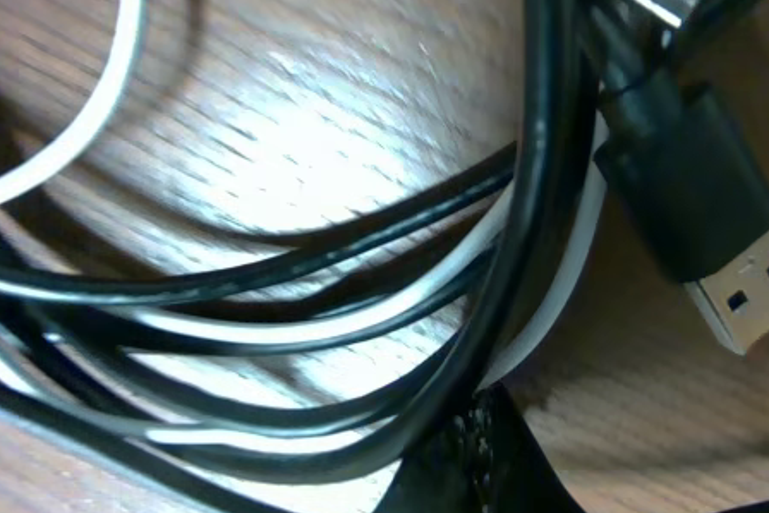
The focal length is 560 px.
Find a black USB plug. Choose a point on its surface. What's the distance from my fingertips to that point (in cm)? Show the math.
Where the fingertips would meet: at (451, 431), depth ≈ 9.5 cm
Black USB plug: at (673, 160), depth ≈ 7.1 cm
Ahead = object depth - fingertip depth = 7.1 - 9.5 = -2.4 cm
Right of the fingertips ≈ 2.8 cm
Down from the fingertips ≈ -4.3 cm
Total distance = √(ahead² + right² + down²) = √((-2.4)² + 2.8² + (-4.3)²) = 5.7 cm
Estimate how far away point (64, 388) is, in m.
0.103
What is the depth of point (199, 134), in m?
0.090
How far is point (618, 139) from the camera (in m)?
0.071
